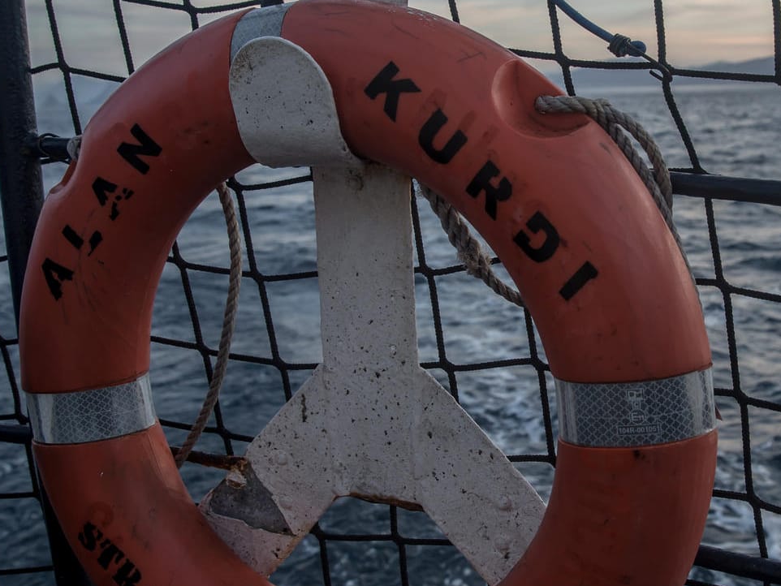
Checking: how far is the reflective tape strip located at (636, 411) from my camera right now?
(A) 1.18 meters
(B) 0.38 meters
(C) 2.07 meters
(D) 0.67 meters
A
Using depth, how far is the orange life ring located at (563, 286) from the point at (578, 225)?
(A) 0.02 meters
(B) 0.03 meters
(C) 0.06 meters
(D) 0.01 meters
C
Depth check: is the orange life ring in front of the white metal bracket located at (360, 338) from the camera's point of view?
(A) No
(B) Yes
B
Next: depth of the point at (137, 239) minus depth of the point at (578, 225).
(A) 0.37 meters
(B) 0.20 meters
B
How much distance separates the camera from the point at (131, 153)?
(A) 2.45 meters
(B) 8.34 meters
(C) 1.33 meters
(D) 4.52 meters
C
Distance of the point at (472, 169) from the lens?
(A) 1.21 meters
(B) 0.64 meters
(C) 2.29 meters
A
